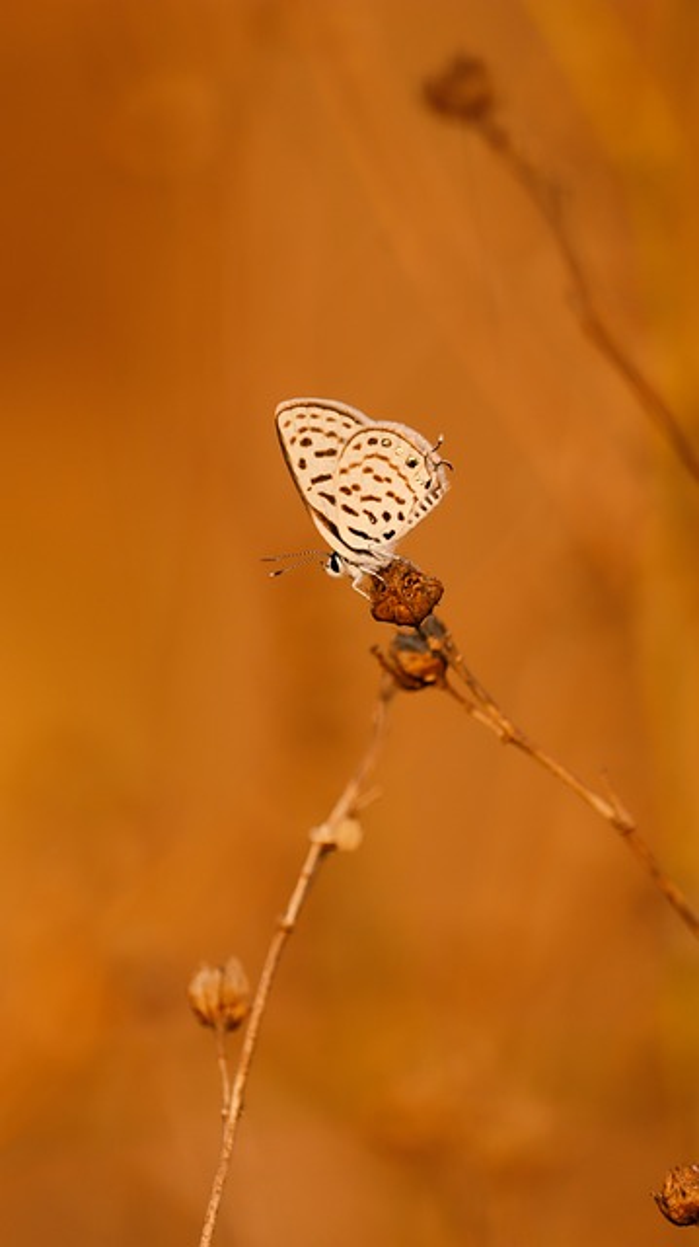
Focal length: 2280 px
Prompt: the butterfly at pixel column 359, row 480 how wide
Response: 0.6 inches

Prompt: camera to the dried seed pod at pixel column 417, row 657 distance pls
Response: 6.6 inches

